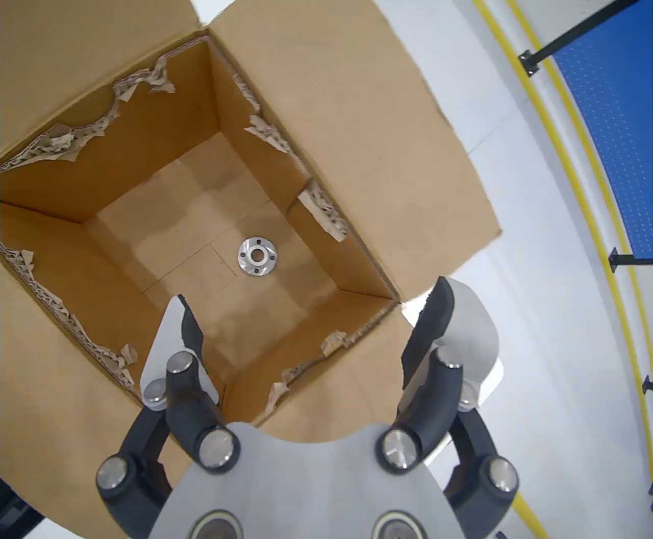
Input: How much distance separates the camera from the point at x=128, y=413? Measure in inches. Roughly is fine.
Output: ~7 inches.
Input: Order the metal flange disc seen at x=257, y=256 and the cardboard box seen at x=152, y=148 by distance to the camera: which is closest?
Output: The cardboard box.
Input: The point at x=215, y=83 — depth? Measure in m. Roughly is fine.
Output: ~0.24 meters.
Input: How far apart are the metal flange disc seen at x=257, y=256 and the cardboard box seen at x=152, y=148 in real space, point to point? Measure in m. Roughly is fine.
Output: ~0.18 meters.
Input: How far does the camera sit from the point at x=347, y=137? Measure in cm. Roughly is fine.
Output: ~21 centimeters.
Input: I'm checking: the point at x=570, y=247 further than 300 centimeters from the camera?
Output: No.
